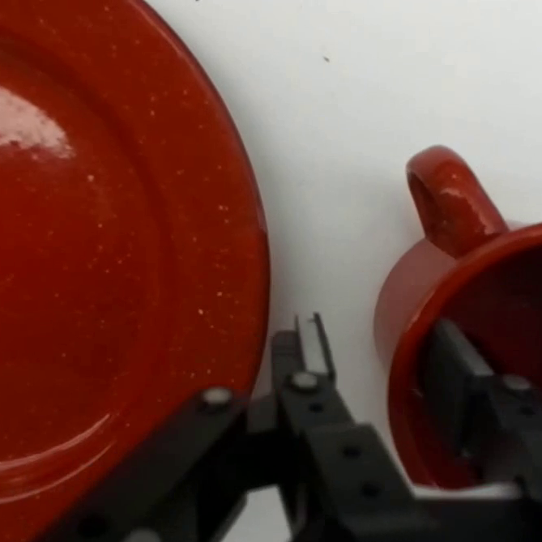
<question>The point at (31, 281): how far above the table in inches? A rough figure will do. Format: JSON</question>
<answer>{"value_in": 0}</answer>
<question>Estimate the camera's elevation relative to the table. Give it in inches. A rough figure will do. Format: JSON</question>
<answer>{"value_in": 9}</answer>
